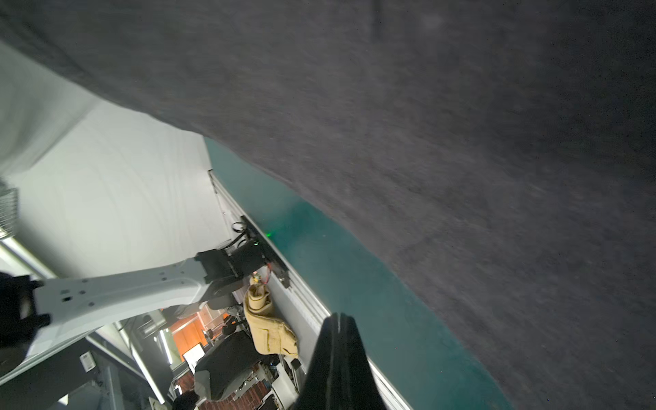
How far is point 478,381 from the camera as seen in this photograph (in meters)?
0.182

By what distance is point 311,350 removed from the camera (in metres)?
0.542

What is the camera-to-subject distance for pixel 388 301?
0.772 ft

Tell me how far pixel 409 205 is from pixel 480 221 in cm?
3.9

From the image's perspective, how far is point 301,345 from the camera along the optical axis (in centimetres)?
59.8

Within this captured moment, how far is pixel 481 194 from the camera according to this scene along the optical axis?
0.117 metres

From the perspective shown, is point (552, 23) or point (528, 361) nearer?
point (552, 23)

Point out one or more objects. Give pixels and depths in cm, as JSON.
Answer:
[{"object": "pants", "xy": [461, 142], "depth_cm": 11.2}]

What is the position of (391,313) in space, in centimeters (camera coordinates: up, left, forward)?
(-10.7, -6.5, 23.9)

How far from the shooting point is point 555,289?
11.2 centimetres

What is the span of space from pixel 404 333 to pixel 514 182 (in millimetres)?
184

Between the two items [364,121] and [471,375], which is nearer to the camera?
[364,121]

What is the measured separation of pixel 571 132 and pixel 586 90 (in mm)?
14

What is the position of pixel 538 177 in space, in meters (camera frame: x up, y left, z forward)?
(0.010, -0.090, 0.099)

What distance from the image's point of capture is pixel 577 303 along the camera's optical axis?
0.107 m

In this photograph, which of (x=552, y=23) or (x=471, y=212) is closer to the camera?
(x=552, y=23)

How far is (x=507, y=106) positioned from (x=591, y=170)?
0.123 ft

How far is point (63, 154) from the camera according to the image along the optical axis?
1.456ft
